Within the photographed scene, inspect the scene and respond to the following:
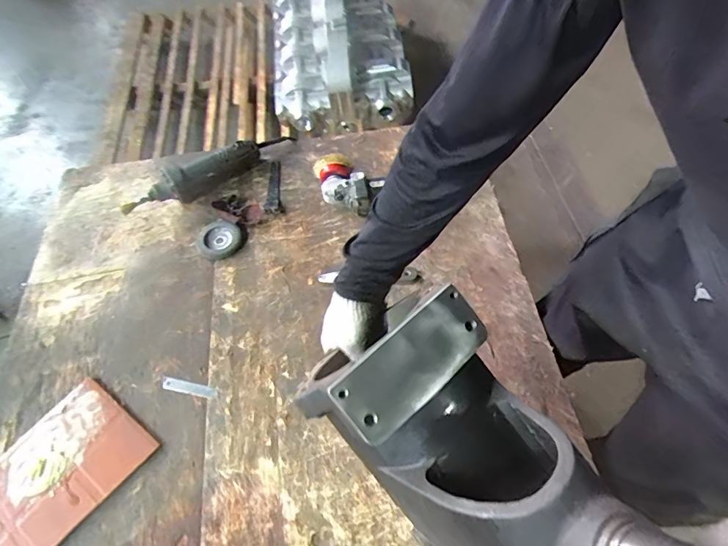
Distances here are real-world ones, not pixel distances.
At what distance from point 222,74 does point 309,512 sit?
1672 millimetres

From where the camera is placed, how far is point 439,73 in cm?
222.6

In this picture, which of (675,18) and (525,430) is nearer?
(675,18)

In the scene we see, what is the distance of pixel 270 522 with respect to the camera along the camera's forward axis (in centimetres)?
62.9

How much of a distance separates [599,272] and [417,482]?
404 millimetres

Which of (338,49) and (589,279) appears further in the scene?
(338,49)

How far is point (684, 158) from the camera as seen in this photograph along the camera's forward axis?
0.31 metres

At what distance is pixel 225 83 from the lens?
69.13 inches

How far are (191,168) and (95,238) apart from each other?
25.7 centimetres

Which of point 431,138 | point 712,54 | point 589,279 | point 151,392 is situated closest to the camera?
point 712,54

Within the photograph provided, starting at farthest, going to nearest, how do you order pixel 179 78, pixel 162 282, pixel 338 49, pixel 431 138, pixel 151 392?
pixel 179 78
pixel 338 49
pixel 162 282
pixel 151 392
pixel 431 138

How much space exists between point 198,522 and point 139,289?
438 mm

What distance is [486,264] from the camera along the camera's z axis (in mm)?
830

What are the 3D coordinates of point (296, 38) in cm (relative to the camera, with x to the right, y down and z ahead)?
(-23.2, -80.1, 151.9)

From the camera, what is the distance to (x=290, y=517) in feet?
2.08

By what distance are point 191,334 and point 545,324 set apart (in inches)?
24.57

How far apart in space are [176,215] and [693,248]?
89.4cm

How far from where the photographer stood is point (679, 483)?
0.57 m

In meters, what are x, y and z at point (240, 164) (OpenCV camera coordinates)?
(-0.269, -0.235, 0.966)

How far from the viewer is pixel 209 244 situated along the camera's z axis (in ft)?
2.91

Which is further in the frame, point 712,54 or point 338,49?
point 338,49

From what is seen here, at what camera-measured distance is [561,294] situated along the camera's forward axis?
73.6 cm

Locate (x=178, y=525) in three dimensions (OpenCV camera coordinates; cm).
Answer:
(-26.2, 35.8, 62.9)
